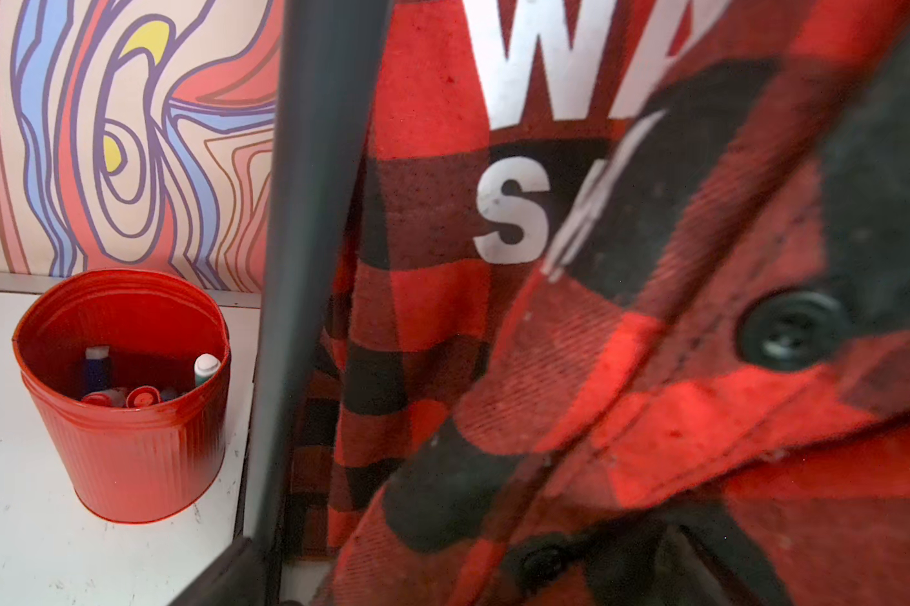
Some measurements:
**Side of the red container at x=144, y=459 with respect to the end effector: left or right?**
Hmm, left.

